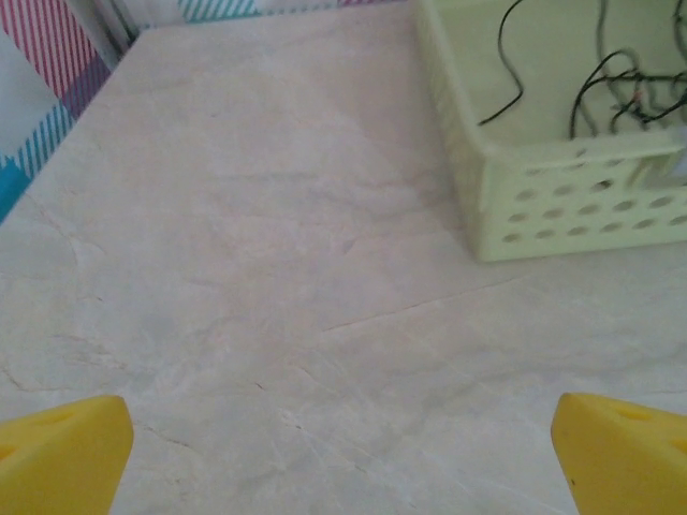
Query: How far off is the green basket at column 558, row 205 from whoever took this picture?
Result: 6.9 inches.
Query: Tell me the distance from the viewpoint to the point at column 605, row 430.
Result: 3.0 inches.
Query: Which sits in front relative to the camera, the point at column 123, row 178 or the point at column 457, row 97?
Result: The point at column 457, row 97.
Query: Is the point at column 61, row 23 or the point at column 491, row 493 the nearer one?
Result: The point at column 491, row 493.
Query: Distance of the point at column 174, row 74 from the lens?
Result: 15.0 inches.
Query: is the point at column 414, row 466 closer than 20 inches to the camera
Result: Yes.
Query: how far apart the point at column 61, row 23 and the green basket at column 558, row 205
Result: 19.5 inches.
